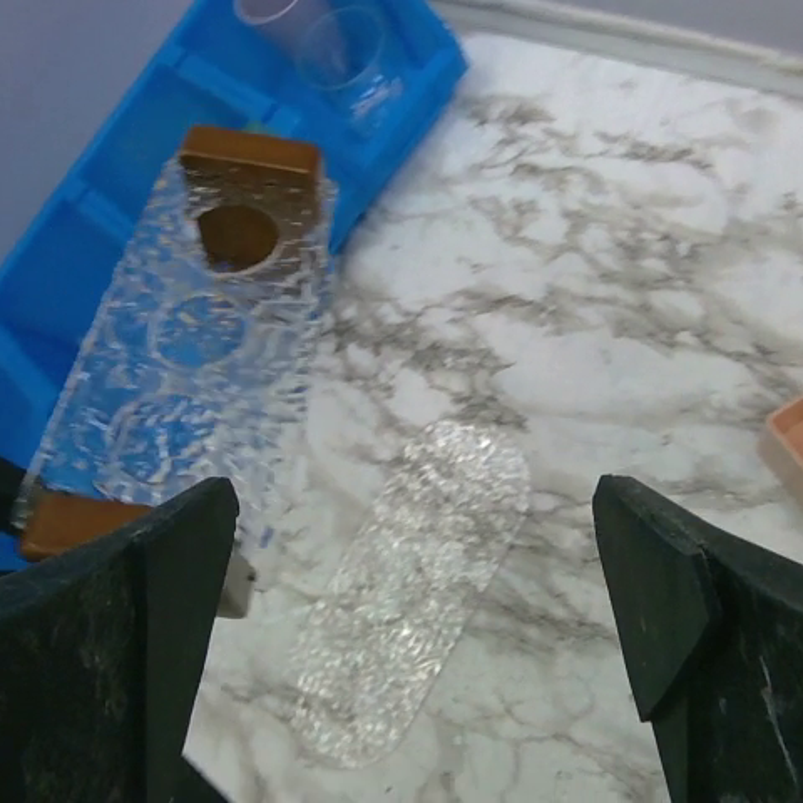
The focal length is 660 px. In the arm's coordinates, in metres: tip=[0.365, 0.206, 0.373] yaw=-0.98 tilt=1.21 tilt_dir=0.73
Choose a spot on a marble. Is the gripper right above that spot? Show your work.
Marble: at (621, 258)
Where the gripper would land: (608, 568)
Offset right in the picture ≈ 0.031 m
Offset up in the picture ≈ 0.237 m
Picture right, in the arm's axes = (cos(yaw), sin(yaw)) = (cos(-0.98), sin(-0.98)) = (0.557, -0.830)
Picture up, in the arm's axes = (-sin(yaw), cos(yaw)) = (0.830, 0.557)
Move = offset right * picture right + offset up * picture up = 0.031 * (0.557, -0.830) + 0.237 * (0.830, 0.557) = (0.214, 0.106) m
Target = tip + move = (0.365, 0.206) + (0.214, 0.106) = (0.579, 0.312) m
Length of the move = sqrt(0.214^2 + 0.106^2) = 0.239 m
Lined up (within 0.02 m)? 0.239 >= 0.02, so no
